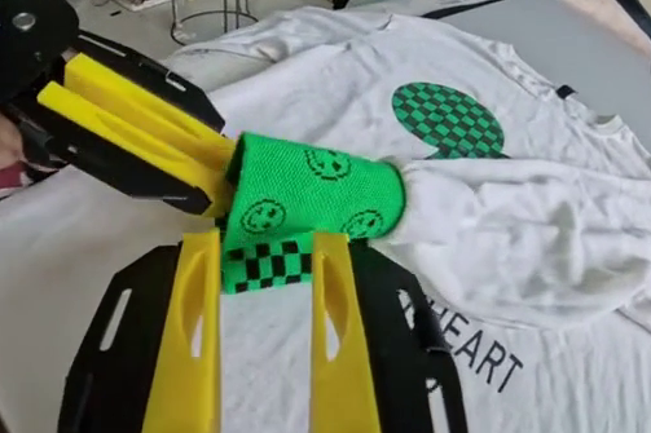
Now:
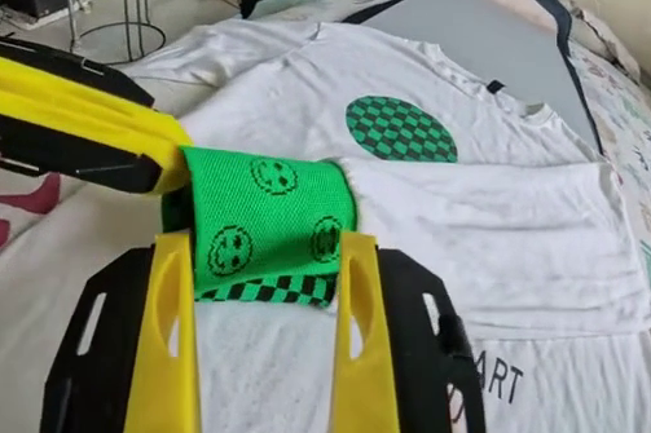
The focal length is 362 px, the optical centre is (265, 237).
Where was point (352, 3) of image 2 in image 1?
[437, 2]
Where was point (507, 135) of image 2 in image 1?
[567, 137]
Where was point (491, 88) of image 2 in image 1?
[560, 92]
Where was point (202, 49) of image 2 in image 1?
[274, 30]
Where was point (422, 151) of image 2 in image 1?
[465, 137]
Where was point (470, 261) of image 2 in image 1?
[488, 241]
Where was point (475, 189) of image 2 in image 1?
[514, 179]
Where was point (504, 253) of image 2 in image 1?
[529, 243]
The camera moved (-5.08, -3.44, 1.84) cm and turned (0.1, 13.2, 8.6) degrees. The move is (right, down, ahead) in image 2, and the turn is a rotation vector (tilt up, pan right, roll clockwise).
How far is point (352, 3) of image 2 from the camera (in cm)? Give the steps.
Match in image 1: (437, 2)
Lens distortion: too large to triangulate
Depth: about 63.8 cm
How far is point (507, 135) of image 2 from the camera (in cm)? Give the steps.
Match in image 1: (567, 137)
Lens distortion: too large to triangulate
Depth: about 38.1 cm
